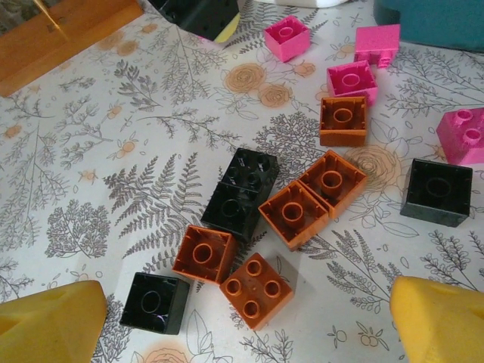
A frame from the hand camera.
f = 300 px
closest to cam between the black lego at <155, 303> and the orange-brown mat at <61, 38>?
Answer:
black lego
Estimate the true distance between the orange-brown mat at <61, 38> and the black lego at <155, 303>. Give it in millimeters. Digits only.
Answer:
378
To grasp the black lego at <155, 303>, what opening width is needed? Give it in millimeters. Digits only.
Answer:
35
Camera distance of the orange lego at <257, 289>? Give it in millimeters. Digits only.
Answer:
171
